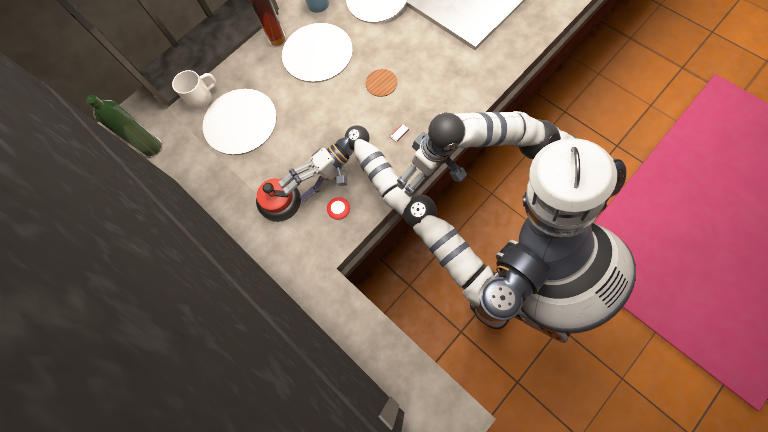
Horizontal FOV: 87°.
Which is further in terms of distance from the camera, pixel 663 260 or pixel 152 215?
pixel 663 260

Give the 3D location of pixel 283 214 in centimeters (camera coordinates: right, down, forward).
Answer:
(-28.7, -0.4, 116.3)

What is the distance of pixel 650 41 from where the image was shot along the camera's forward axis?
2.331 metres

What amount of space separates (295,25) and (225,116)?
0.419m

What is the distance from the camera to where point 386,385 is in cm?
102.3

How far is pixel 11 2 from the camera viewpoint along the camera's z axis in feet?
5.121

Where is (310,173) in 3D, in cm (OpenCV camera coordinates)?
(-19.7, -11.4, 109.0)

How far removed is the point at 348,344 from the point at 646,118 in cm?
205.4

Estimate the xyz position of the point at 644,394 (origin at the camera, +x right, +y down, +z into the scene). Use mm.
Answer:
(1124, 770, 1754)

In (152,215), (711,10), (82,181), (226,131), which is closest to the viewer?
(82,181)

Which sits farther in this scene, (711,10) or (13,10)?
(711,10)

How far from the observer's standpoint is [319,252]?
3.766 feet

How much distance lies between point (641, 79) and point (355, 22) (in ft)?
5.738

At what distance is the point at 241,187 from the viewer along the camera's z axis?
4.039 feet

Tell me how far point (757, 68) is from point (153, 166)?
9.759 feet

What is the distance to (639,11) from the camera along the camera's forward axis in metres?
2.404

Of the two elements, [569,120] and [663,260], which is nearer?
[663,260]

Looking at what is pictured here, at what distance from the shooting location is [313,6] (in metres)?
1.403

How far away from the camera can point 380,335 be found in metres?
1.063

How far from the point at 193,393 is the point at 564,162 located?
0.675 m

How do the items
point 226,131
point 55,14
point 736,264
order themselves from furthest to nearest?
point 736,264
point 55,14
point 226,131

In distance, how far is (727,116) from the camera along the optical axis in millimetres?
2128

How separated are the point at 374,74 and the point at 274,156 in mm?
419
